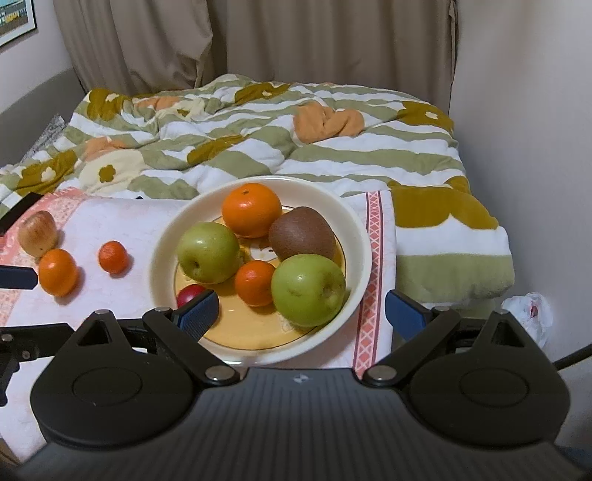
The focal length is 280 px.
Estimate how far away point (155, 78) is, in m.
1.194
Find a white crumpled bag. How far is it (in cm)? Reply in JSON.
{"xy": [529, 309], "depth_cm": 43.0}
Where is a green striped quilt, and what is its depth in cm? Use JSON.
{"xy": [259, 136], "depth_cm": 72.0}
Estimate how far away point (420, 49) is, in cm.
101.3
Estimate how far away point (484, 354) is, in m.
0.055
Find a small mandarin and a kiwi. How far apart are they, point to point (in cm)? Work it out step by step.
Small mandarin: pixel (254, 281), depth ≈ 20.7 cm
Kiwi: pixel (302, 232), depth ≈ 23.3 cm
Difference across the image ≈ 5.2 cm
Depth difference = 23.3 - 20.7 = 2.6 cm
Total distance = sqrt(difference across the image^2 + depth difference^2) = sqrt(5.2^2 + 2.6^2) = 5.8 cm
